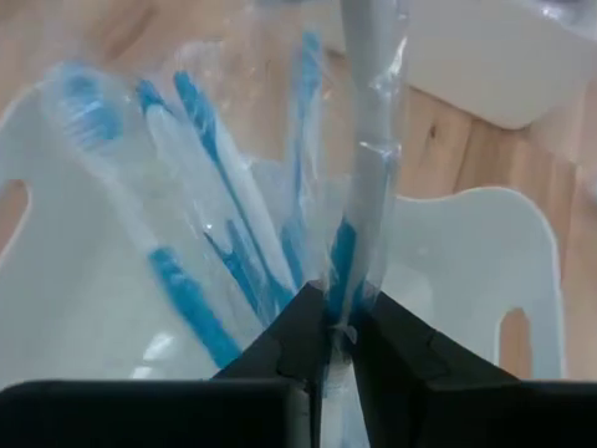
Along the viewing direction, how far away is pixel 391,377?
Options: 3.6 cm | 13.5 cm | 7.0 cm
7.0 cm
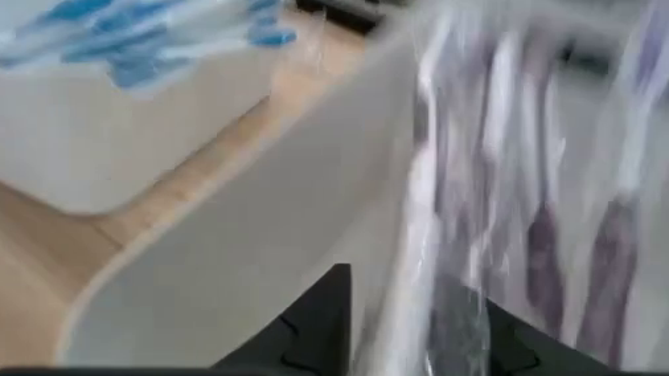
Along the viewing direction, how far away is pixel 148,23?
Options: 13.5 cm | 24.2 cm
24.2 cm
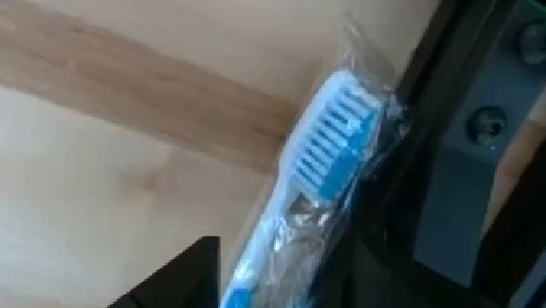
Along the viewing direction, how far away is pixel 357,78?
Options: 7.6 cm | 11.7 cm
11.7 cm
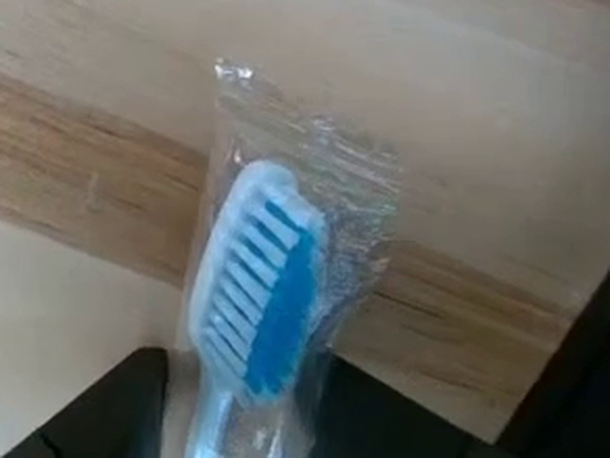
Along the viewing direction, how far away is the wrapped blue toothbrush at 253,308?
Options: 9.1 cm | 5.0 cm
9.1 cm
